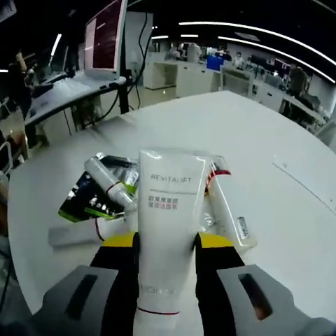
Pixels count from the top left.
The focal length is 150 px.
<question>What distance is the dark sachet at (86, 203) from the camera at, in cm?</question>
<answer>Around 21.0 cm.</answer>
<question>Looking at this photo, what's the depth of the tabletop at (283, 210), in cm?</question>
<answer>Roughly 21.1 cm.</answer>
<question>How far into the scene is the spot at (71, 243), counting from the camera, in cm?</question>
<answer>Roughly 14.9 cm.</answer>
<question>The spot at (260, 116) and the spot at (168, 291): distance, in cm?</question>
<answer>They're about 71.0 cm apart.</answer>
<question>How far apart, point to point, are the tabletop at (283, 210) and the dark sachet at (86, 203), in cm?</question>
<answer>Just about 35.3 cm.</answer>
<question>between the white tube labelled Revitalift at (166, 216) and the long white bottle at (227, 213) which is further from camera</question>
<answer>The more distant is the long white bottle.</answer>
